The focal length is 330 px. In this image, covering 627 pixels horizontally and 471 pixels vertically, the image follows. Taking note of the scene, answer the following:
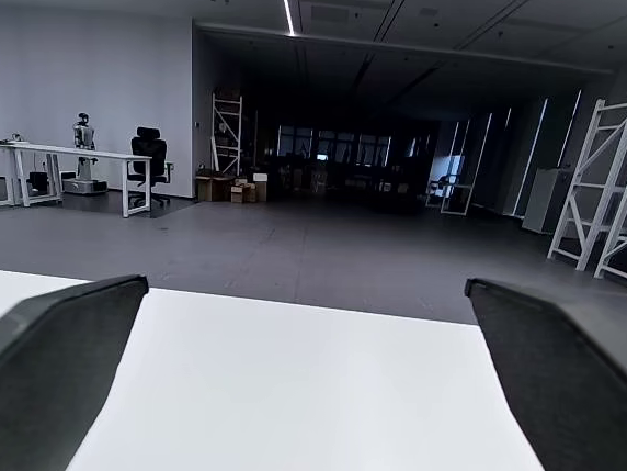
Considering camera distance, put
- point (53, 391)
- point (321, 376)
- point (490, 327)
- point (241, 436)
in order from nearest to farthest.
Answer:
point (53, 391)
point (490, 327)
point (241, 436)
point (321, 376)

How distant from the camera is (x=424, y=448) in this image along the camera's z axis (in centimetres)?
24.5

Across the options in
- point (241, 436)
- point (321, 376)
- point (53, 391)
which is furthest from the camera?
point (321, 376)

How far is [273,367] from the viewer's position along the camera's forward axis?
322mm

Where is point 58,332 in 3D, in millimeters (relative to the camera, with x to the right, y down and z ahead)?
(-51, 19, 64)

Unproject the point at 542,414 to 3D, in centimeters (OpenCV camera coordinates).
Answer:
(4.6, 3.6, 6.5)

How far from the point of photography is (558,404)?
0.06 meters

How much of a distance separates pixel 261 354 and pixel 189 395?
86 millimetres

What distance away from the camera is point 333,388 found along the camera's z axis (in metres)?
0.30

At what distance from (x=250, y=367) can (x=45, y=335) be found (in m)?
0.28

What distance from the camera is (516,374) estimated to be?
0.07 meters

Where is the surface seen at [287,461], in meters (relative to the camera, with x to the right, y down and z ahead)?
(-0.018, 0.159, 0.222)

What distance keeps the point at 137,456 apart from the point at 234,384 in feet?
0.30

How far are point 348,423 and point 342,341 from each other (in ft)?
0.40

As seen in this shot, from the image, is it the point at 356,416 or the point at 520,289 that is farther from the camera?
the point at 356,416

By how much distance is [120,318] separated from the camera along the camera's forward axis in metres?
0.09

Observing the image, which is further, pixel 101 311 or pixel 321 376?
pixel 321 376

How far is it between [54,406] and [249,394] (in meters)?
0.24

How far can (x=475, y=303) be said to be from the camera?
0.10 m

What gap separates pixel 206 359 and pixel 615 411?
1.079 feet

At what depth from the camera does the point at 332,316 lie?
433 millimetres

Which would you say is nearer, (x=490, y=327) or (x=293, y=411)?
(x=490, y=327)

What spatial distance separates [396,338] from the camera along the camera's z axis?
1.301ft
